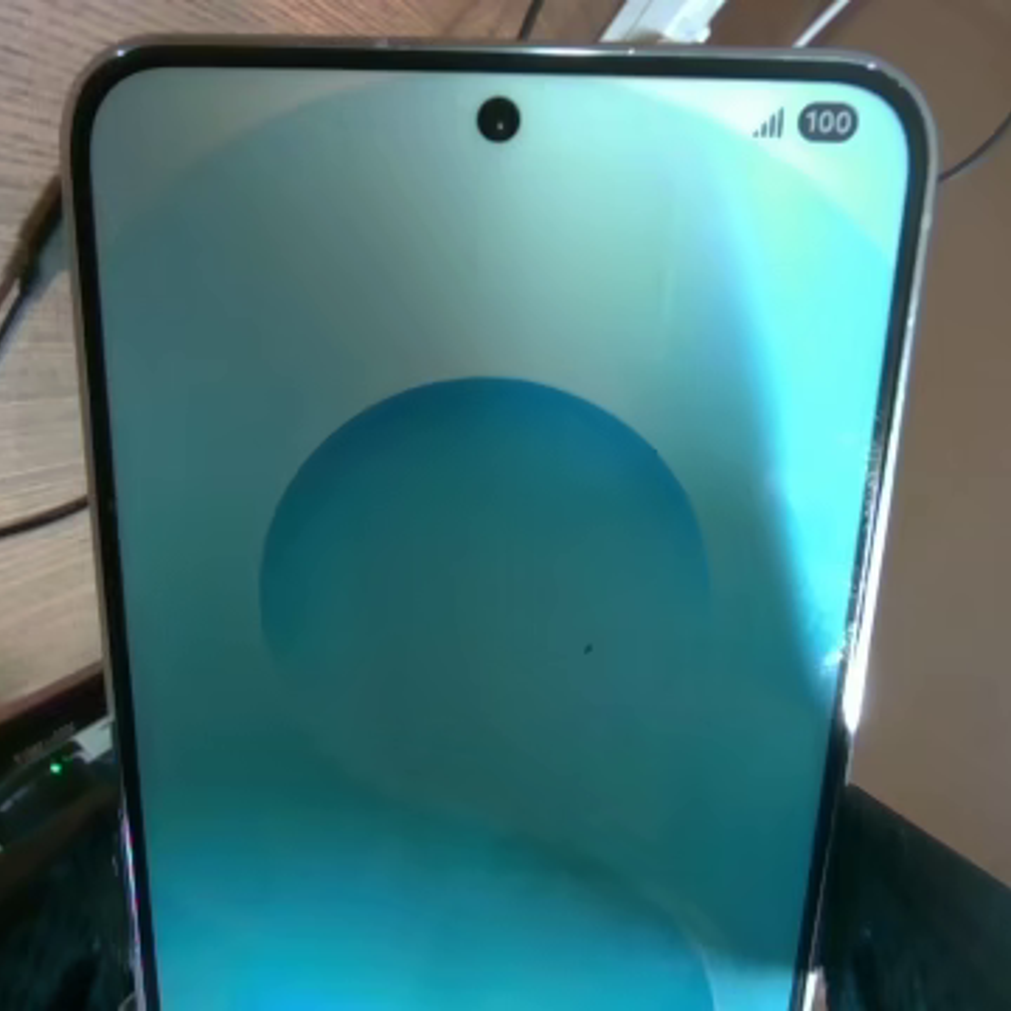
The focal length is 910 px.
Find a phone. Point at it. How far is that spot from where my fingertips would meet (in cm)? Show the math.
Where the fingertips would meet: at (470, 829), depth ≈ 9.5 cm
Phone: at (498, 282), depth ≈ 7.5 cm
Forward = object depth - fingertip depth = 7.5 - 9.5 = -2.0 cm
Right of the fingertips ≈ 0.3 cm
Down from the fingertips ≈ -5.2 cm
Total distance = √(forward² + right² + down²) = √((-2.0)² + 0.3² + (-5.2)²) = 5.6 cm
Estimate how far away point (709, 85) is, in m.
0.071
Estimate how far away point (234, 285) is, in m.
0.075
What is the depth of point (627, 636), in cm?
8.3
